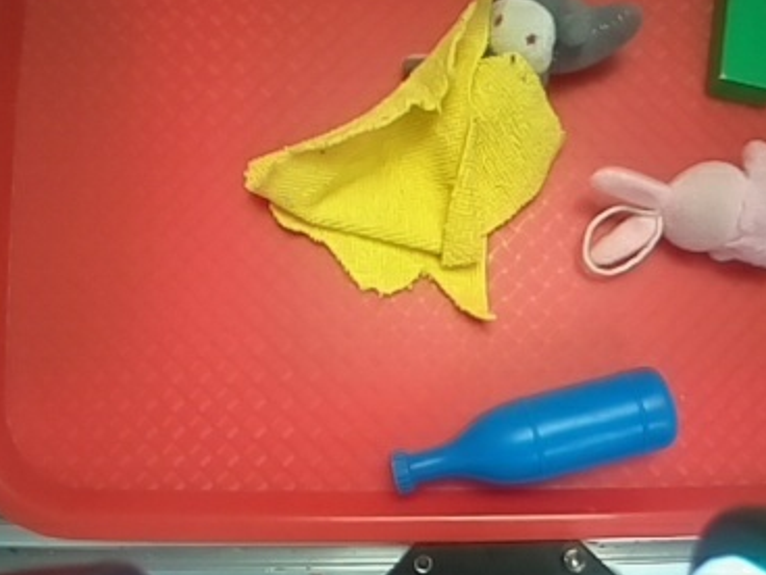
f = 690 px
Q1. From what you can see on screen, is the green block at x=752, y=28 up or down from the red tray at x=21, y=273?
[A] up
[B] down
A1. A

Q2. Select right or left: which side of the pink plush toy at x=727, y=207 is the red tray at x=21, y=273 on in the image?
[A] right
[B] left
A2. B

Q3. which direction does the red tray at x=21, y=273 need to be dragged to reach the green block at x=752, y=28, right or left?
[A] right
[B] left
A3. A

Q4. Is the blue bowling-pin toy at x=540, y=432 found to the left or right of the yellow cloth at x=425, y=169 in this wrist-cam image?
[A] right
[B] left
A4. A

Q5. Does the blue bowling-pin toy at x=540, y=432 have a width above 0.06 metres?
[A] Yes
[B] No
A5. B

